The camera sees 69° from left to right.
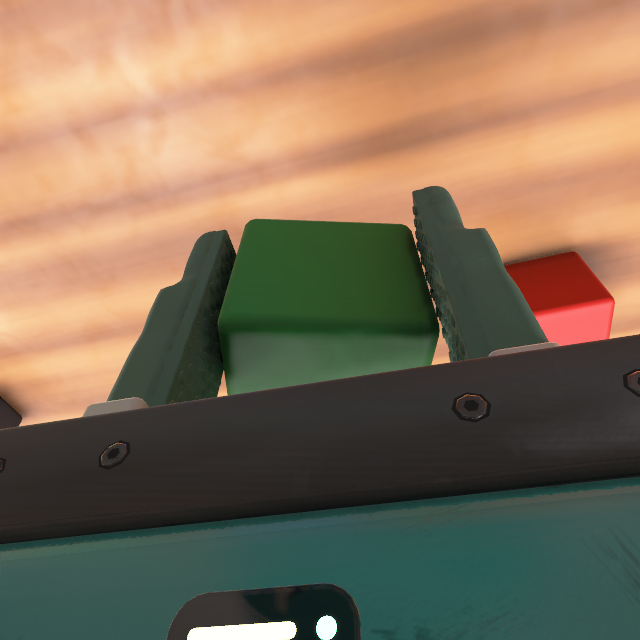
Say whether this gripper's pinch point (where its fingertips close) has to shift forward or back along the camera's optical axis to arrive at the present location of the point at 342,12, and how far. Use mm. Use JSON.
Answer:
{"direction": "forward", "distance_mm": 66}

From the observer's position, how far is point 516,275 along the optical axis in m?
0.291

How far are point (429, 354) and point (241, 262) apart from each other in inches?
2.23

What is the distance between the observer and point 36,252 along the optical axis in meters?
0.302

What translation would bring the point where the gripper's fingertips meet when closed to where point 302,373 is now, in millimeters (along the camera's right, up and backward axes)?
(-6, -41, 31)

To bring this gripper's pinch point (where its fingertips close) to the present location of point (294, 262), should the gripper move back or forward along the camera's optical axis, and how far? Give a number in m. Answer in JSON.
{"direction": "back", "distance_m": 0.021}

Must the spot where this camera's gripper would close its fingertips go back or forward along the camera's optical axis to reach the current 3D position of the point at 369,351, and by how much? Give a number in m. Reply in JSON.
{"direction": "back", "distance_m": 0.037}

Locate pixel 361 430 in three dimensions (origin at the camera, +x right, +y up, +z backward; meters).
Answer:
(0.005, -0.014, -0.060)

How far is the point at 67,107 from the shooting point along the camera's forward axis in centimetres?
24.5

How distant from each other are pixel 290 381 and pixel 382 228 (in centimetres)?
5.9

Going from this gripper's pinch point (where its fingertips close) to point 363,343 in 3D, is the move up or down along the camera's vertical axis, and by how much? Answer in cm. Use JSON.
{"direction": "down", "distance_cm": 3.3}

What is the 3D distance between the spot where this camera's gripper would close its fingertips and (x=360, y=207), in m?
0.137

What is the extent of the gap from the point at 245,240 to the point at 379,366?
5.6cm

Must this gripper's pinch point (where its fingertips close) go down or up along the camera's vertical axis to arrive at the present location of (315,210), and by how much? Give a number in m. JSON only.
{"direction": "up", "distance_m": 0.040}

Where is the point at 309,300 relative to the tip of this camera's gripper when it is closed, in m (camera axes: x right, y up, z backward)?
(-0.004, -0.022, 0.035)

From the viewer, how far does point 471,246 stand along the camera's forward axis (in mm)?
108

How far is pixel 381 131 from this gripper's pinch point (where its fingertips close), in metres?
0.130

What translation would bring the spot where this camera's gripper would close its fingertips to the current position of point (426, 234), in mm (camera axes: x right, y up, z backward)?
(27, -5, 31)

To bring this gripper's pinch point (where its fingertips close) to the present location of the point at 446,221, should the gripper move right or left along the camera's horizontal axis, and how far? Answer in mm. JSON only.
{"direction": "right", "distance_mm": 32}

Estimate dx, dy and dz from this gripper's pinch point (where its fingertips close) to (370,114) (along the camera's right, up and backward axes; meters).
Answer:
(0.026, 0.082, -0.095)
